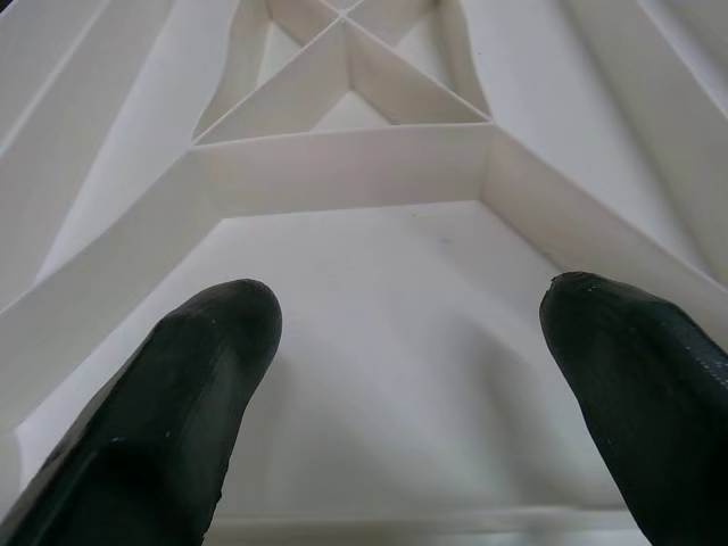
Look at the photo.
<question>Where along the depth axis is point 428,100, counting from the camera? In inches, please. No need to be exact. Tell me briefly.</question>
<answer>In camera coordinates, point 428,100 has a depth of 6 in.</answer>
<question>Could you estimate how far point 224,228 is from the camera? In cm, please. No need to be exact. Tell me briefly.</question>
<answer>In this image, the depth of point 224,228 is roughly 15 cm.</answer>
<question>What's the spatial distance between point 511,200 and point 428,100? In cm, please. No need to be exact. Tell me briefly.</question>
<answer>Point 511,200 and point 428,100 sit about 4 cm from each other.</answer>
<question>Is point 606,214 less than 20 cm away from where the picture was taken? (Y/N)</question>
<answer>Y</answer>
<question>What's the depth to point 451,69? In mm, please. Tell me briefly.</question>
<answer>The z-distance from the camera to point 451,69 is 181 mm.</answer>
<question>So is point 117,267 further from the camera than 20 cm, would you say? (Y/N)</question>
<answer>N</answer>
